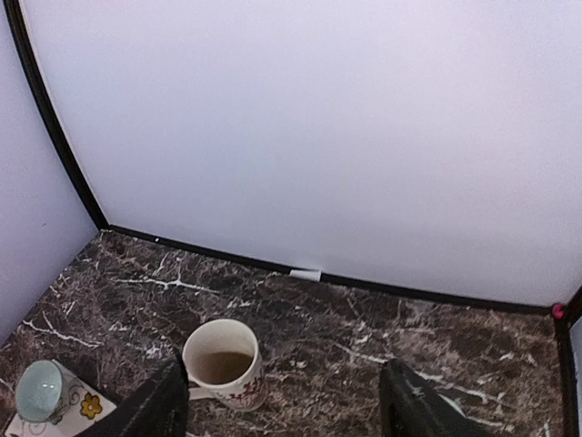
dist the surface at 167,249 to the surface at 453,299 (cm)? 61.3cm
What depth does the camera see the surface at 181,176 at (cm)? 59.0cm
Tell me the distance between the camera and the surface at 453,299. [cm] 49.4cm
